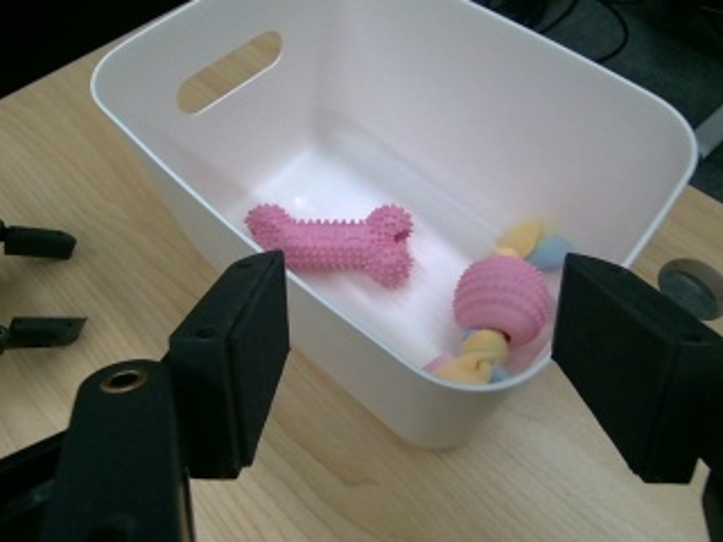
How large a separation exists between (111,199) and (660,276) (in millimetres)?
422

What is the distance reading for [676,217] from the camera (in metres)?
0.36

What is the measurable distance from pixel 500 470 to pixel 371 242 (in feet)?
0.52

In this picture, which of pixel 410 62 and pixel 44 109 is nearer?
pixel 410 62

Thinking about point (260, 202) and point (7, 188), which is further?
point (7, 188)

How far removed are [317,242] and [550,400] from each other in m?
0.18

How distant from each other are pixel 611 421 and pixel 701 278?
1.113ft

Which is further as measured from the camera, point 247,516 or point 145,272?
point 145,272

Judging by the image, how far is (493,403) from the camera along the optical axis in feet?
0.58

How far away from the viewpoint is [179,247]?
0.37 m

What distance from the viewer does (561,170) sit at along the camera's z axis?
288 millimetres

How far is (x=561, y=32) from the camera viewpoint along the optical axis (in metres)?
1.50

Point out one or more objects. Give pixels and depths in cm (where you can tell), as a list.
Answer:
- grey cable grommet (694,290)
- pastel knotted rope (475,360)
- pink ribbed ball (502,296): 27.5 cm
- pink spiked bone toy (340,242): 32.5 cm

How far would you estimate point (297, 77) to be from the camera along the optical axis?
1.170 ft

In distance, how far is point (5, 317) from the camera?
1.144 feet

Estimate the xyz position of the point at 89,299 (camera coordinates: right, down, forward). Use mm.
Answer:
(-191, 20, 352)

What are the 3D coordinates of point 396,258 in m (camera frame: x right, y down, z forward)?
(0.023, -0.008, 0.317)

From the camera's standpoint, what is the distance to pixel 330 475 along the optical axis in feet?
0.94
